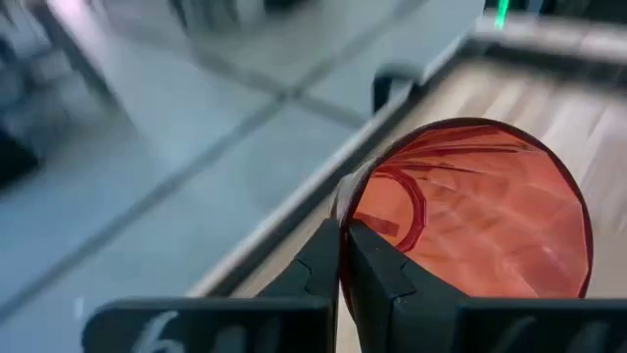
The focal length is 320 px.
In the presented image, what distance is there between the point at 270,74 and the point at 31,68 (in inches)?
76.39

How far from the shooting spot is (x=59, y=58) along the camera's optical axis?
2684 millimetres

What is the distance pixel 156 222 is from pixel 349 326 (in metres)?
1.684

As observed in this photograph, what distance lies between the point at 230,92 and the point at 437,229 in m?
2.455

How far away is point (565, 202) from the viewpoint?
5.08 inches

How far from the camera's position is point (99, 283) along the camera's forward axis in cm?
154.2

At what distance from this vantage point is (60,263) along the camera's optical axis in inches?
65.65

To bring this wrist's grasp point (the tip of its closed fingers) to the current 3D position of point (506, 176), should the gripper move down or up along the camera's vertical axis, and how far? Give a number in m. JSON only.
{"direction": "up", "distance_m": 0.020}

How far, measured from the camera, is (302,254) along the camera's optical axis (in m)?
0.077

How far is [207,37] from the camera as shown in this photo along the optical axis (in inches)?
122.88

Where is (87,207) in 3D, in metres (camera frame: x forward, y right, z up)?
(1.913, -1.388, -0.167)

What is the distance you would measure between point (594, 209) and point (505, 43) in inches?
13.62

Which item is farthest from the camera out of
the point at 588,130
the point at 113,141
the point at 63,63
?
the point at 63,63

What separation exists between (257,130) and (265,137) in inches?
3.80

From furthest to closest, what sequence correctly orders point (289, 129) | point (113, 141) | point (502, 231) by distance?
point (113, 141) → point (289, 129) → point (502, 231)

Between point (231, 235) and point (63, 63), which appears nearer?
point (231, 235)

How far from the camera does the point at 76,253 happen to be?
66.66 inches

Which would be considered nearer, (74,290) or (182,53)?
(74,290)

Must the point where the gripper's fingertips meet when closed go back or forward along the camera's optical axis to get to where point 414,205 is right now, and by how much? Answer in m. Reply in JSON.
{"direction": "forward", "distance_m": 0.038}

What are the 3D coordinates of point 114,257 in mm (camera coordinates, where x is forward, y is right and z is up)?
(1633, -1047, -402)

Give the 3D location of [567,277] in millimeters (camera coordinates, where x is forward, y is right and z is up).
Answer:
(125, 100, -39)

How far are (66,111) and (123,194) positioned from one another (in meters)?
1.432

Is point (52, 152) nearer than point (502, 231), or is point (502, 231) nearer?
point (502, 231)

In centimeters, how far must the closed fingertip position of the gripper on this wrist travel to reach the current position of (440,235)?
6.0

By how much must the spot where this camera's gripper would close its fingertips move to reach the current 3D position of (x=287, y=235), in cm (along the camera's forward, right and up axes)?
(29.8, -4.6, -5.3)

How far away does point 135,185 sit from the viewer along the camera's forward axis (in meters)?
1.953

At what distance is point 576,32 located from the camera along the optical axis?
54.4 cm
